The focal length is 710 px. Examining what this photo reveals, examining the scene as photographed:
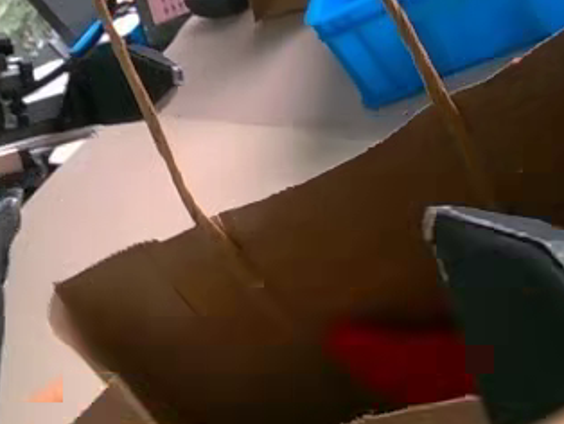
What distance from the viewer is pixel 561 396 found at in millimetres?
80

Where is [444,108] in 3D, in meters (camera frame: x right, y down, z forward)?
(0.049, -0.032, 0.224)

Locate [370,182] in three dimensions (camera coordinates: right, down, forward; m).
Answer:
(0.028, -0.010, 0.238)

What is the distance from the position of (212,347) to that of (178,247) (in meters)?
0.05

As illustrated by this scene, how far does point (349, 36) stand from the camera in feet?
1.54

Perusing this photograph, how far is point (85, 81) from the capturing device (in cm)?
27.3

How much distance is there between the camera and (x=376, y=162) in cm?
23.4

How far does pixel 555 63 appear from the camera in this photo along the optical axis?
21.7cm

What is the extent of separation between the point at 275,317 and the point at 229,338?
21 mm

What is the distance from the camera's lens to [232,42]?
744mm

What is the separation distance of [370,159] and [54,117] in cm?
12.4

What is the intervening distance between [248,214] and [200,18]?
64.5 cm

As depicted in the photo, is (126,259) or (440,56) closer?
(126,259)

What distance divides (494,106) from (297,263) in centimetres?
8.4

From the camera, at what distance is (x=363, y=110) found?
508 mm

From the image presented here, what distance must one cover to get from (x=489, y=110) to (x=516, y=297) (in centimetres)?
14.9

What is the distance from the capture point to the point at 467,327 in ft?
0.34

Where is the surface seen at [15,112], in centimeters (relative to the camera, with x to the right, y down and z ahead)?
(-10.0, -3.7, 25.4)

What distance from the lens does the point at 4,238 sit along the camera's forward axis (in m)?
0.09
